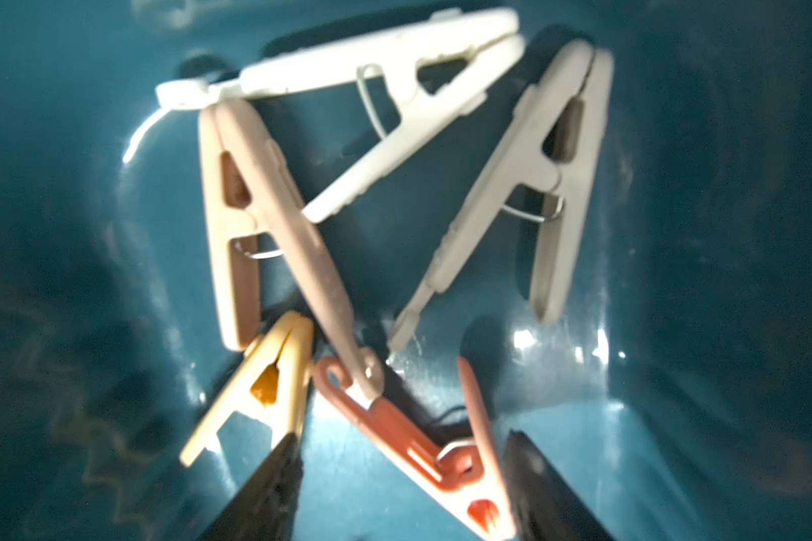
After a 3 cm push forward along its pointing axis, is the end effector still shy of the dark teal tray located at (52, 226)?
No.

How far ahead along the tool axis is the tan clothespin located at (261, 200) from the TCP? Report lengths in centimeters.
Approx. 1.3 cm.

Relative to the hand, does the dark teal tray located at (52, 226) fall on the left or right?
Left.

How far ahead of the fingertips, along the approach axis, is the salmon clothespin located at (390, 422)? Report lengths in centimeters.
Approx. 0.6 cm.

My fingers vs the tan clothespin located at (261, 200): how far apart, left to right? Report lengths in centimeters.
3.1 cm left.

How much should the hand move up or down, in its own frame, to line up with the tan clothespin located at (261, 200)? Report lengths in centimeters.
6.5 cm up.

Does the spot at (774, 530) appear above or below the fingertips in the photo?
Below.

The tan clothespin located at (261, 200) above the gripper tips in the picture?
Yes.

